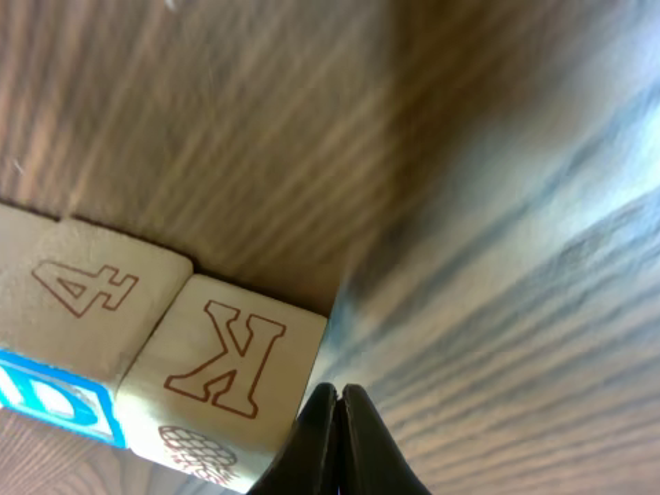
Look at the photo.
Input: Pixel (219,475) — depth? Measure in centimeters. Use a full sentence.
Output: The distance from the camera to pixel (219,475) is 9.0 centimeters.
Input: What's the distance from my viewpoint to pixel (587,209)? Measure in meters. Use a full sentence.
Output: The camera sees pixel (587,209) at a depth of 0.066 meters.
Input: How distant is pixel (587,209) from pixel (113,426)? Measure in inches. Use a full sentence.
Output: Going straight from pixel (113,426) to pixel (587,209) covers 3.7 inches.
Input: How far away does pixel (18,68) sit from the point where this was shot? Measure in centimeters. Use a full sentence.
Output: The camera sees pixel (18,68) at a depth of 7.5 centimeters.
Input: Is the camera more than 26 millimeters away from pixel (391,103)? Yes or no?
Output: yes
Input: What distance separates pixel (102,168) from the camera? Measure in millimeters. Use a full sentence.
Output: From where the picture was taken, pixel (102,168) is about 85 millimeters away.
